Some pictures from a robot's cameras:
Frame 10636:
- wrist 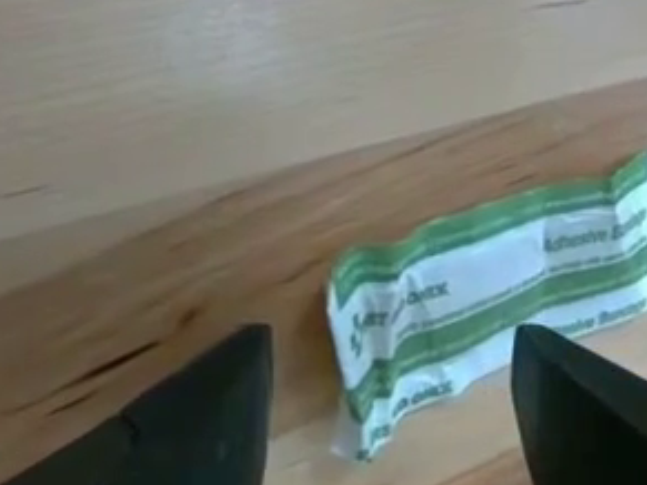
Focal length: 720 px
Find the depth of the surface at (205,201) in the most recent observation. 8.7 cm
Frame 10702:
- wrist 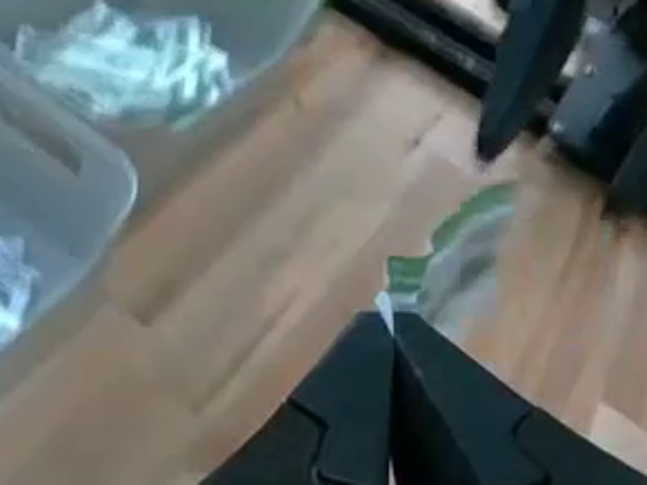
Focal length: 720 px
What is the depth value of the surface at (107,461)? 31.2 cm
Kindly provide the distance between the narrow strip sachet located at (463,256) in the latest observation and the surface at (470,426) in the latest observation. 5.9 cm
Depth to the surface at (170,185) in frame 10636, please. 8.5 cm
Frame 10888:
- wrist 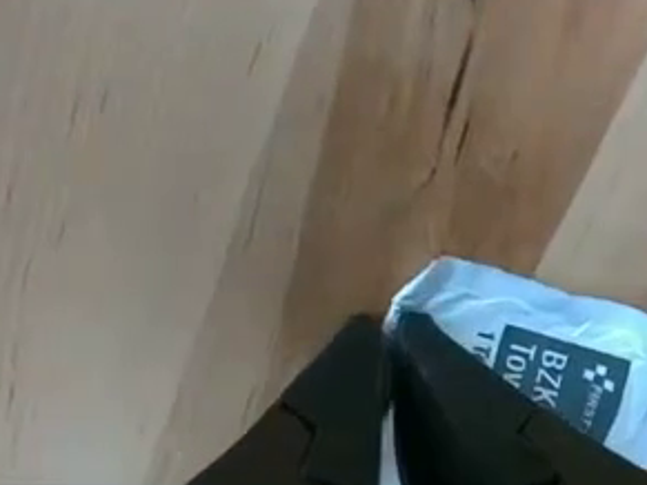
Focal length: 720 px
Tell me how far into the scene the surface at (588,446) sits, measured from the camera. 6.7 cm
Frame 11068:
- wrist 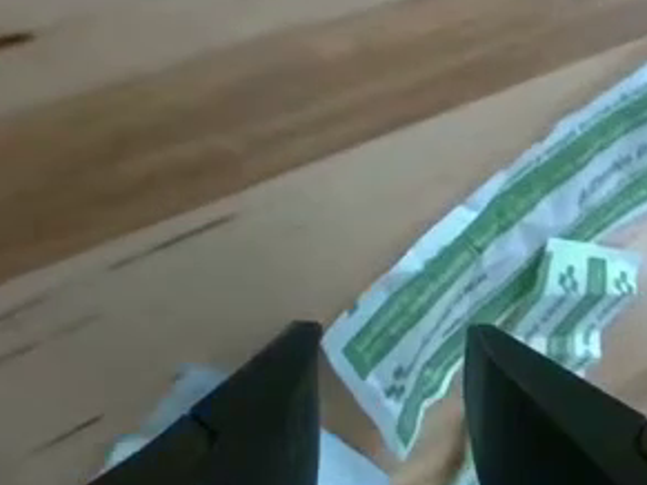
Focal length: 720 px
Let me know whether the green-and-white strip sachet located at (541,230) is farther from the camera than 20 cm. No
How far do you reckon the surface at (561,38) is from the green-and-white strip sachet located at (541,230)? 3.1 cm
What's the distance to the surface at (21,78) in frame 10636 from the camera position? 7.4 cm
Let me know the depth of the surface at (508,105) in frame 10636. 10.5 cm
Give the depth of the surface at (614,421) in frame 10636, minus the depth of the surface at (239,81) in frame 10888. -2.2 cm
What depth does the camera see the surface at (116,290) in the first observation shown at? 8.1 cm
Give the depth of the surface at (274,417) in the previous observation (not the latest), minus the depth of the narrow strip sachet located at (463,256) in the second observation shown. -5.5 cm
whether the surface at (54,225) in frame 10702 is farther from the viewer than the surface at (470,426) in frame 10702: Yes
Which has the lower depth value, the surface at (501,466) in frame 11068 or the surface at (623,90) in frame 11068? The surface at (501,466) in frame 11068
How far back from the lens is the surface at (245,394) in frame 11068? 7.8 cm
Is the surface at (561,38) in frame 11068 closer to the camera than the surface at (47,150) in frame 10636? No
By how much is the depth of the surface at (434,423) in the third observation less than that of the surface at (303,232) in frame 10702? 35.2 cm
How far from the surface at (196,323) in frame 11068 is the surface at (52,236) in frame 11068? 2.2 cm
